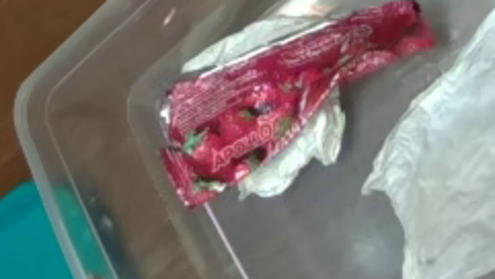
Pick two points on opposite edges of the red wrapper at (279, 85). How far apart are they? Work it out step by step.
Real span ≈ 13.5 cm
Endpoints: (165, 159), (412, 0)
Span in the image = √((412 - 165)² + (159 - 0)²) = 294 px
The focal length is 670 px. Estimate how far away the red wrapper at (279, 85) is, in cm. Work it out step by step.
Depth = focal length · real span / span in the image = 670 · 13.5 / 294 = 30.8 cm
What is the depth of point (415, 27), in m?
0.295
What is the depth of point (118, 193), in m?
0.411
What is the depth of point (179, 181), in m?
0.312
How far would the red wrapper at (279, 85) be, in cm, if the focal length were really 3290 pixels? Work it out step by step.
Depth = focal length · real span / span in the image = 3290 · 13.5 / 294 = 151.1 cm
